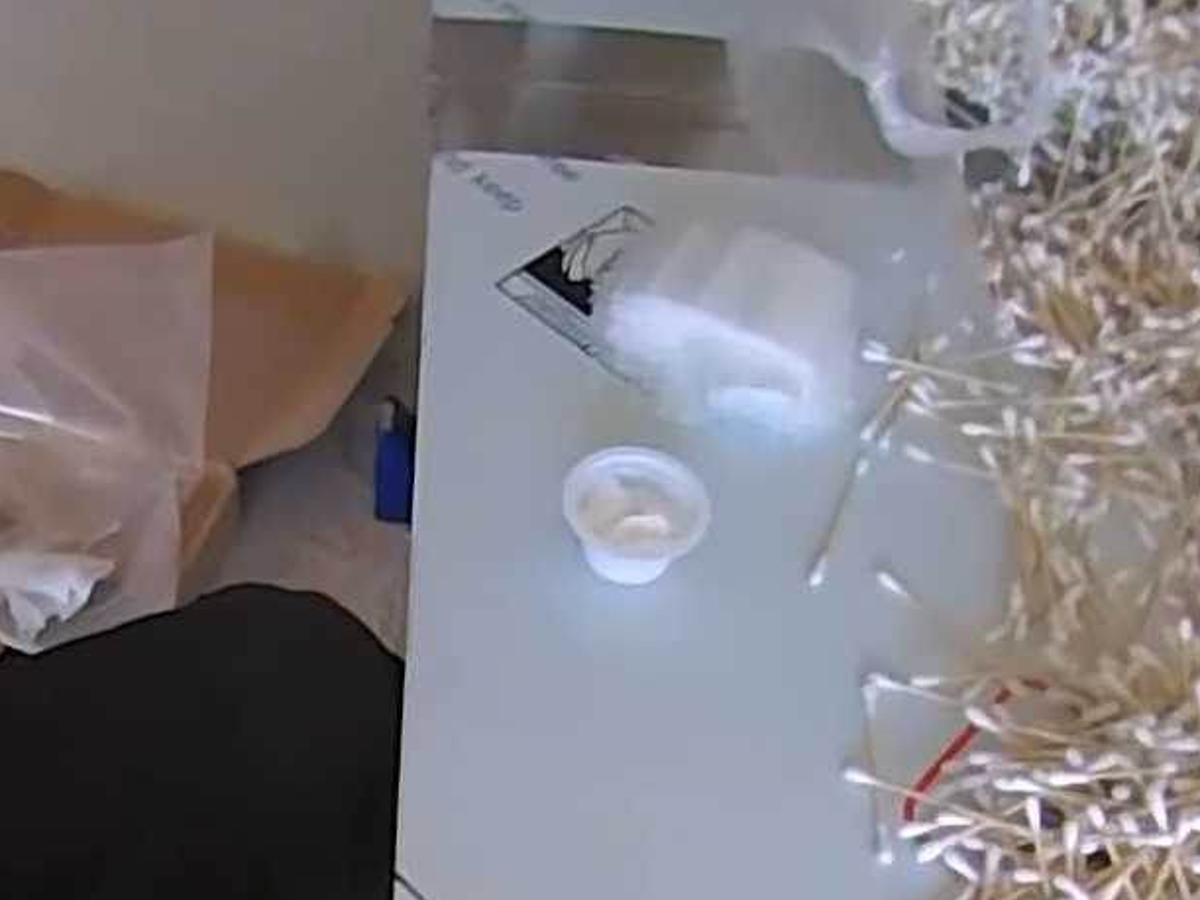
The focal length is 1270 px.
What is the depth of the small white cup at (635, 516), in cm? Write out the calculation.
Endpoints: (563, 516), (710, 516)
Real size ≈ 5.7 cm
Size in the image = 710 - 563 = 147 px
Distance from the camera = focal length * real size / size in the image = 1270 * 5.7 / 147 = 49.2 cm
